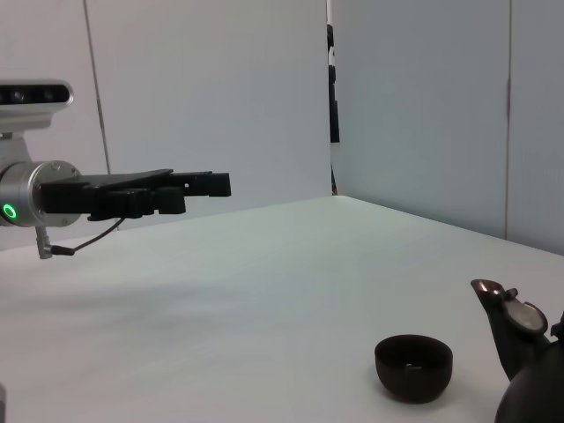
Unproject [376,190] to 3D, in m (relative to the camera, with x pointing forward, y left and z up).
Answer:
(0.937, -0.156, 0.039)

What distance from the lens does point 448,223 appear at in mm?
790

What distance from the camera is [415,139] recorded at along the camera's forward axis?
2.685 ft

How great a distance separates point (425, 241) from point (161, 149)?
431mm

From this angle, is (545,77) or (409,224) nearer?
(545,77)

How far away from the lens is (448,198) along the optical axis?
782 mm

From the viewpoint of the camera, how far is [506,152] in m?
0.673

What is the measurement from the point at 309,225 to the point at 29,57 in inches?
18.06

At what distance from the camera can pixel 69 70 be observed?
2.505 ft

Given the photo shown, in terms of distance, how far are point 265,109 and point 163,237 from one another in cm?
28.7

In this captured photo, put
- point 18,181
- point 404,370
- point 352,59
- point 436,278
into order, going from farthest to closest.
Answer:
point 352,59, point 436,278, point 18,181, point 404,370

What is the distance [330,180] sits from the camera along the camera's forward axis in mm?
1009

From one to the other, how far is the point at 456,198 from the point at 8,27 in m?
0.657

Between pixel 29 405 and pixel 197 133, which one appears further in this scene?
pixel 197 133

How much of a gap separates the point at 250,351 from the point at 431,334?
151 millimetres

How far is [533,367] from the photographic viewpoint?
25.8cm

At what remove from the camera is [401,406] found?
0.353 meters

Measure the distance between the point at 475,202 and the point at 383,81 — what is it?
10.01 inches

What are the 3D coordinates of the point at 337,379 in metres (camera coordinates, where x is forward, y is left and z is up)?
(0.388, -0.036, -0.121)

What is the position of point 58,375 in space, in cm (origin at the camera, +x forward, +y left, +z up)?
(41.5, 17.6, -12.6)

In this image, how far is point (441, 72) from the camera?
29.22 inches

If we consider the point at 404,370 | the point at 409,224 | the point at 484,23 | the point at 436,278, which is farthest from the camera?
the point at 409,224

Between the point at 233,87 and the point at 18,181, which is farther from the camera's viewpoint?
the point at 233,87
